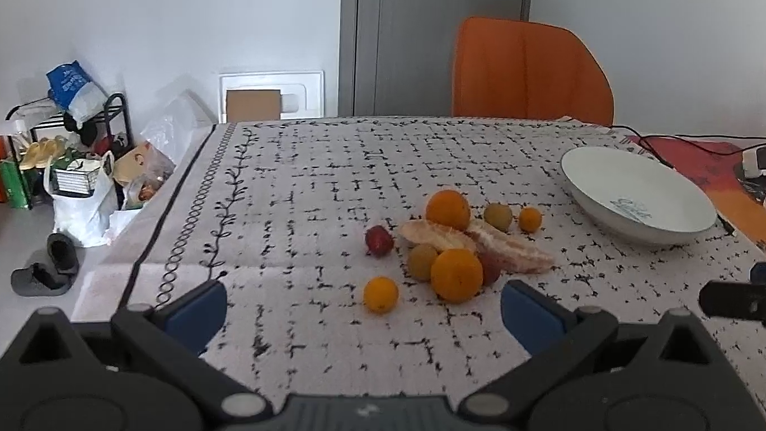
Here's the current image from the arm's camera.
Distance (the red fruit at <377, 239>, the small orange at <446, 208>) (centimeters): 7
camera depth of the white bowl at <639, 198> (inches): 17
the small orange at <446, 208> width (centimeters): 4
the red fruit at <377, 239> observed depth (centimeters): 34
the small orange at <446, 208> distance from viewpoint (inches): 14
